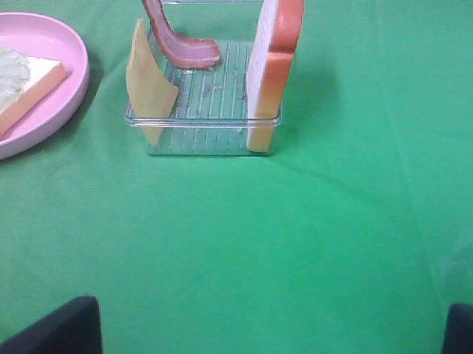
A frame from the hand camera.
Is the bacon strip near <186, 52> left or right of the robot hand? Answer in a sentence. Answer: Relative to the end effector, the bacon strip near <186, 52> falls on the left.
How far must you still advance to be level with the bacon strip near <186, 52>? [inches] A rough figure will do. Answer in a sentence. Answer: Along the gripper's pointing direction, the bacon strip near <186, 52> lies ahead of the fingertips by 17 in.
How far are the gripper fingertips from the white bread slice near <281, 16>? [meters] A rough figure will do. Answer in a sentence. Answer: From the end effector fingertips to the white bread slice near <281, 16> it is 0.28 m.
